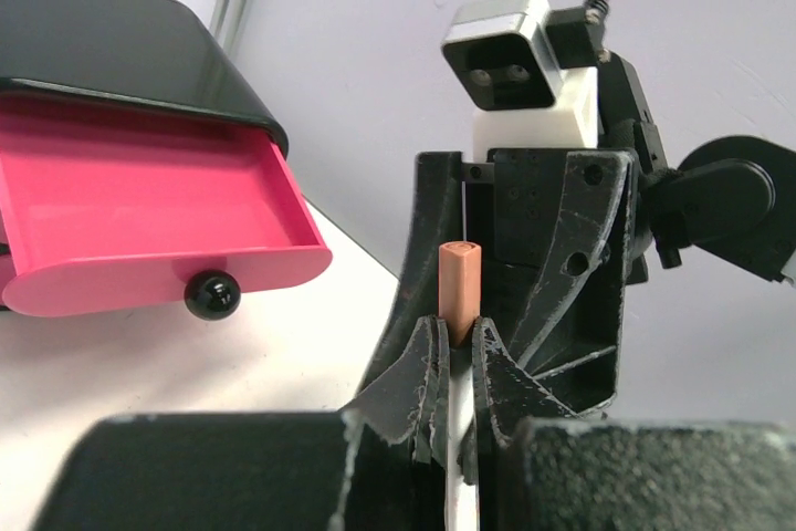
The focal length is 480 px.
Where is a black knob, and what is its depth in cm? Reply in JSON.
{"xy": [212, 290], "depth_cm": 27.6}
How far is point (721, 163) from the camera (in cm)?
22.2
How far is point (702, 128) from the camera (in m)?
0.50
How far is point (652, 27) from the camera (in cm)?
49.3
